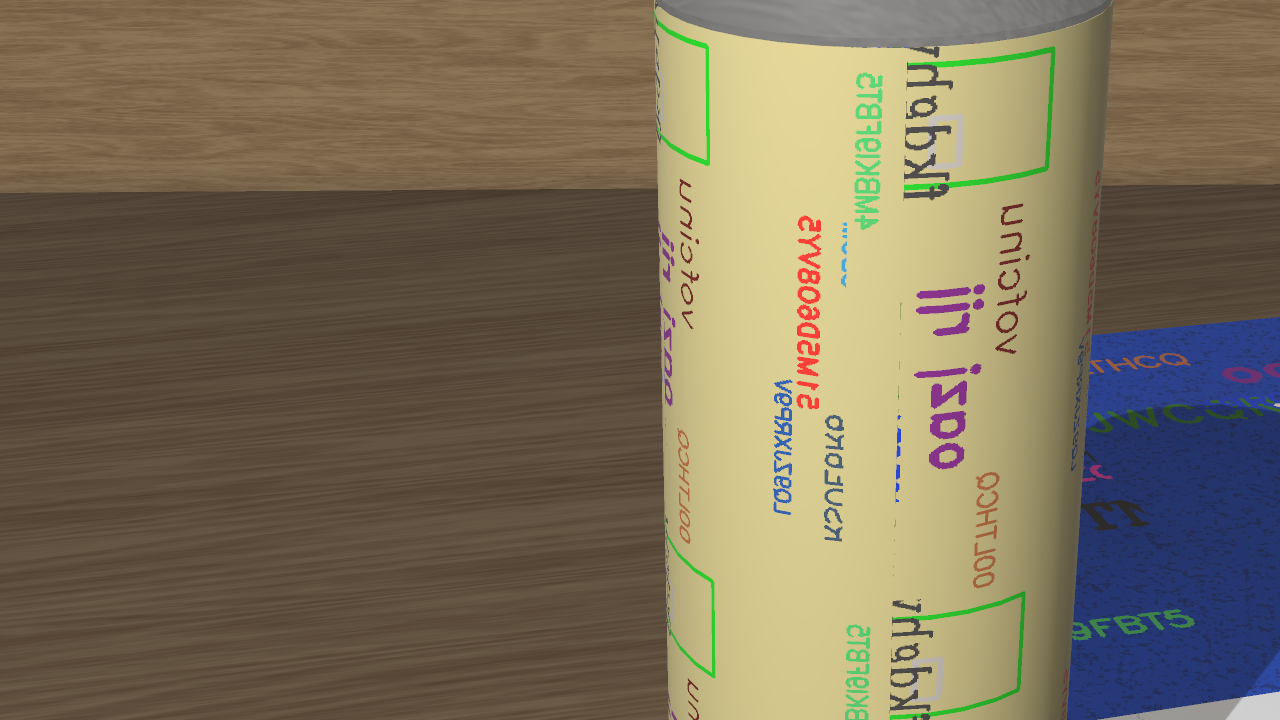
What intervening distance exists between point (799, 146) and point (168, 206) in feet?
8.86

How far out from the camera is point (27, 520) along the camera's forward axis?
1.97 metres

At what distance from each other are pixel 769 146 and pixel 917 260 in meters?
0.02

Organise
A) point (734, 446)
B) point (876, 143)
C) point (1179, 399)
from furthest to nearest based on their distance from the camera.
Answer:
1. point (1179, 399)
2. point (734, 446)
3. point (876, 143)

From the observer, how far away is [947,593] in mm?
245

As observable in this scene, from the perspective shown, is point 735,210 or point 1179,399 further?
point 1179,399

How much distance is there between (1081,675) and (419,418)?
6.043 ft

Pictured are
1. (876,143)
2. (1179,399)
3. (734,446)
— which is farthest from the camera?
(1179,399)

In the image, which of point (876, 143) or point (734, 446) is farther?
point (734, 446)

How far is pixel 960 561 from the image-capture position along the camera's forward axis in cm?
24.4

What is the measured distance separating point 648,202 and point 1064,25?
2588 mm

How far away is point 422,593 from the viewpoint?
181.8 centimetres

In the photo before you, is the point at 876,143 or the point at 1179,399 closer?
the point at 876,143

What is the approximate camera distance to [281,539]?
6.294ft

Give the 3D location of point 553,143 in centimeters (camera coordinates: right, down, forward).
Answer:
(-11.8, -29.6, 284.5)

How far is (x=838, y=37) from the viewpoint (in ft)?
0.72

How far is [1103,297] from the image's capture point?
8.006 ft

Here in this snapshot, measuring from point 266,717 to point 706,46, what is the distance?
1475 millimetres

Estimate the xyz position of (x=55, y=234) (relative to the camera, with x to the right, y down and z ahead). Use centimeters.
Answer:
(-77.0, -16.5, 273.9)

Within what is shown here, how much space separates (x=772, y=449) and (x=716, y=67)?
4.5cm

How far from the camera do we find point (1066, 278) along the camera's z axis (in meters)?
0.24

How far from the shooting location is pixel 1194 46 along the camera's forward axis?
2.75 meters

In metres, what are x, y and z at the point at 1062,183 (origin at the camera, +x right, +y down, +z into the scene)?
(0.047, -0.020, 0.233)
